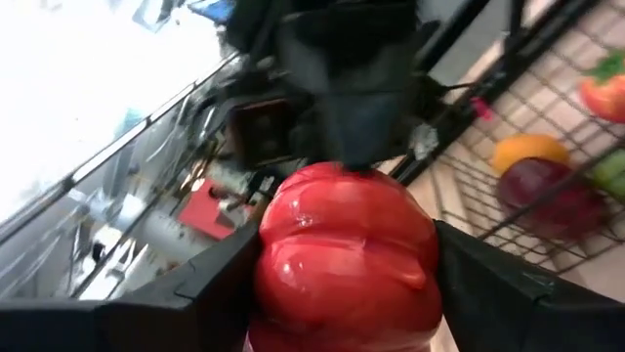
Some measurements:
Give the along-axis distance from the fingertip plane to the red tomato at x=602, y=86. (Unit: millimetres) 216
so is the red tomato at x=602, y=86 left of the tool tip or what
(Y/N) N.
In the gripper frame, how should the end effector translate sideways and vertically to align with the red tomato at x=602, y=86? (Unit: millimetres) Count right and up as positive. (264, 36)
